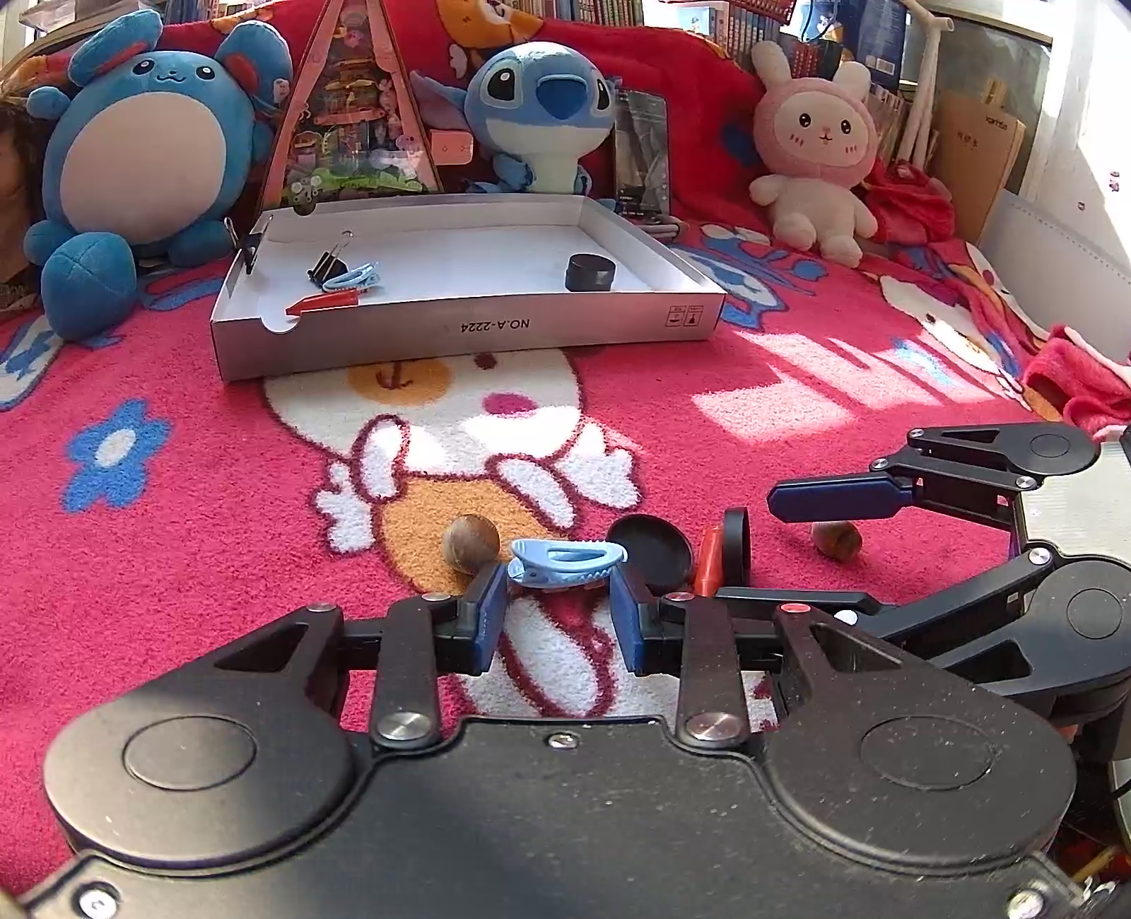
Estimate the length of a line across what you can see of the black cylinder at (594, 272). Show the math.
Actual span ≈ 3.4 cm
Edges: (565, 272), (614, 272)
Span in the image = 614 - 565 = 49 px
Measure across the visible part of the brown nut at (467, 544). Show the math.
Actual span ≈ 2.0 cm
Edges: (443, 558), (497, 529)
Span in the image = sqrt((497 - 443)^2 + (558 - 529)^2) = 61 px
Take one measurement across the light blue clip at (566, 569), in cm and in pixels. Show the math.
Actual span ≈ 1.6 cm
Edges: (566, 589), (568, 541)
Span in the image = sqrt((568 - 566)^2 + (589 - 541)^2) = 48 px
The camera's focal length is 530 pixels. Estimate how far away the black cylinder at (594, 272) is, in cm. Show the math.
Depth = focal length * actual span / span in the image = 530 * 3.4 / 49 = 36.8 cm
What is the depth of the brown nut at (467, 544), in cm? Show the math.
Depth = focal length * actual span / span in the image = 530 * 2.0 / 61 = 17.4 cm
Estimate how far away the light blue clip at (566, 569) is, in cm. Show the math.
Depth = focal length * actual span / span in the image = 530 * 1.6 / 48 = 17.7 cm
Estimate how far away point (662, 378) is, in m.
0.291
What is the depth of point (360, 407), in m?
0.231
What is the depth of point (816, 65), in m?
0.557
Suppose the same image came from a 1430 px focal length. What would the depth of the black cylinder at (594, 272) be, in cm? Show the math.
Depth = focal length * actual span / span in the image = 1430 * 3.4 / 49 = 99.2 cm
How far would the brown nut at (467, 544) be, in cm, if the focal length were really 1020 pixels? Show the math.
Depth = focal length * actual span / span in the image = 1020 * 2.0 / 61 = 33.4 cm
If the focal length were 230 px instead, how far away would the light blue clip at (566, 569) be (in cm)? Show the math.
Depth = focal length * actual span / span in the image = 230 * 1.6 / 48 = 7.7 cm
